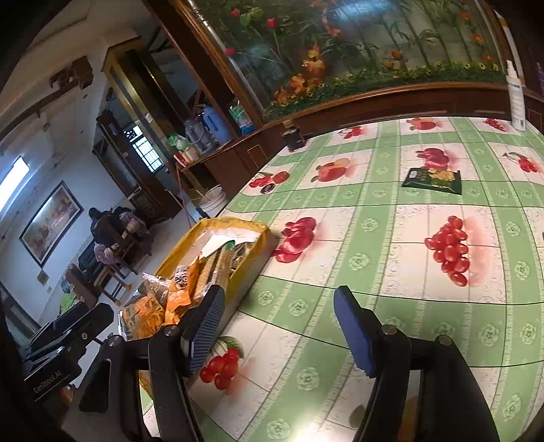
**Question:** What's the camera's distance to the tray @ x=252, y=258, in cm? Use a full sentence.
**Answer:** The tray @ x=252, y=258 has a depth from the camera of 26.9 centimetres.

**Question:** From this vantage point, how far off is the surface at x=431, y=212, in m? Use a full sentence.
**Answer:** The estimated depth of the surface at x=431, y=212 from the camera is 0.208 metres.

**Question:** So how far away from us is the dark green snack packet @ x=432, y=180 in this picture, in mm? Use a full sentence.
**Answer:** The distance between the lens and the dark green snack packet @ x=432, y=180 is 229 millimetres.

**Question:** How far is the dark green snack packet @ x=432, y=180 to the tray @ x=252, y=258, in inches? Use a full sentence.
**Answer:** Taking depth into account, the dark green snack packet @ x=432, y=180 and the tray @ x=252, y=258 are 10.9 inches apart.

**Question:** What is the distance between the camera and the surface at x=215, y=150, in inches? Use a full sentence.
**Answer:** The estimated depth of the surface at x=215, y=150 from the camera is 60.3 inches.

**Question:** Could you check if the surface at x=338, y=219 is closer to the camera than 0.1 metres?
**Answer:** no

